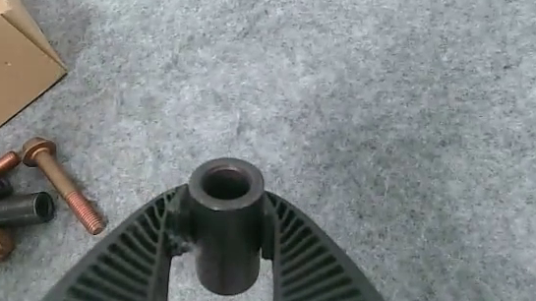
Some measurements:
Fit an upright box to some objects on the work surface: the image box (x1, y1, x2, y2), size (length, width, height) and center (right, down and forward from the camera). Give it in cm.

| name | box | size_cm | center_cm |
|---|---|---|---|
| copper bolt | [22, 138, 104, 235] | [7.2, 1.9, 1.7] | [-11.8, 2.0, 26.0] |

